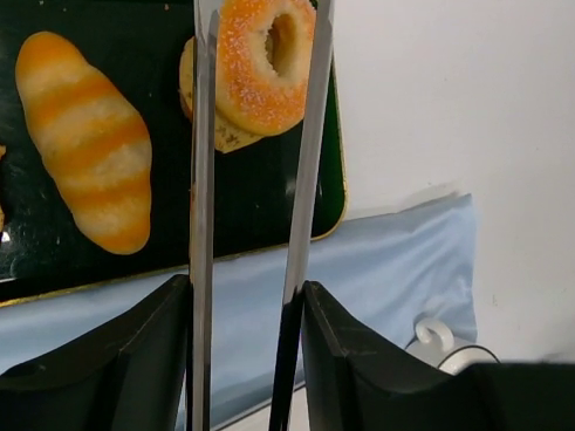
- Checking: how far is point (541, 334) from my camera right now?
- 52.7 cm
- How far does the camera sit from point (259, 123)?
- 27.7 cm
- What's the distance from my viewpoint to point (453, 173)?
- 44.3 cm
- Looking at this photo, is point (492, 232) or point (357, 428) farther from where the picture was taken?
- point (492, 232)
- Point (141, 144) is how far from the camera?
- 26.5 cm
